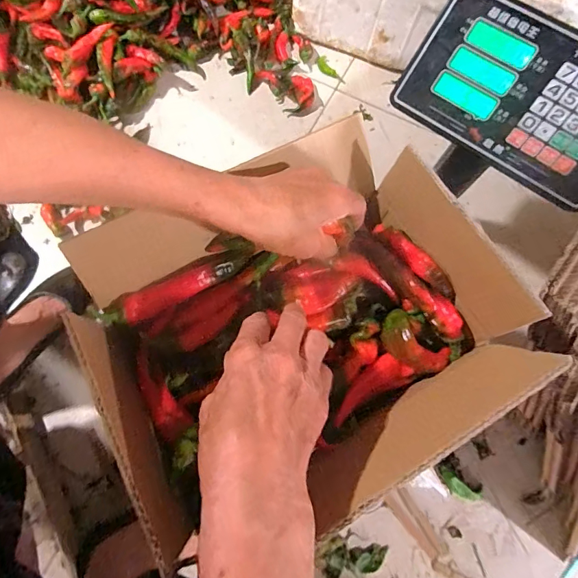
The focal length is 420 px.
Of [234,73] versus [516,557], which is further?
[234,73]

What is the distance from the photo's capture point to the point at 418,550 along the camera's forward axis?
0.618m

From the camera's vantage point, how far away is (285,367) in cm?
27.8

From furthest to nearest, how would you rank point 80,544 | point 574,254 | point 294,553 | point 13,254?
1. point 80,544
2. point 13,254
3. point 574,254
4. point 294,553

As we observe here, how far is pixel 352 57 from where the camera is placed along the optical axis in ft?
2.668

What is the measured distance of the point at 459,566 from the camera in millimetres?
613

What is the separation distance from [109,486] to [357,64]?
843 millimetres

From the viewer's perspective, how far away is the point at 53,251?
2.338 ft

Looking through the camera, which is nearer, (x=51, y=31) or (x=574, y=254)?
(x=574, y=254)

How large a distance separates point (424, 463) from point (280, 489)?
0.100 metres

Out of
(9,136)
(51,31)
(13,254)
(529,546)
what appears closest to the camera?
(9,136)

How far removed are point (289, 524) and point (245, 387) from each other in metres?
0.071

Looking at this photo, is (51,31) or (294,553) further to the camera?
(51,31)

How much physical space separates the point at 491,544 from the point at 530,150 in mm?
503

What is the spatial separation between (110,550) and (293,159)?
49.4cm

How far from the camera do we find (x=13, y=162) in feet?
0.696

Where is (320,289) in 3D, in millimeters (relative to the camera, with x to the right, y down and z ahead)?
(29, -5, 403)

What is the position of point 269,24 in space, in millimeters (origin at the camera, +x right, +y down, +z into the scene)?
(-42, -570, 812)

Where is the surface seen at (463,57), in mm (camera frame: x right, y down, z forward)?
(186, -249, 416)

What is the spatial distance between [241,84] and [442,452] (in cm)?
73.6

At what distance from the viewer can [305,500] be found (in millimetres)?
252

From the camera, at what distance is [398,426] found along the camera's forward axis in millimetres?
342

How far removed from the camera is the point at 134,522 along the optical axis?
22.00 inches
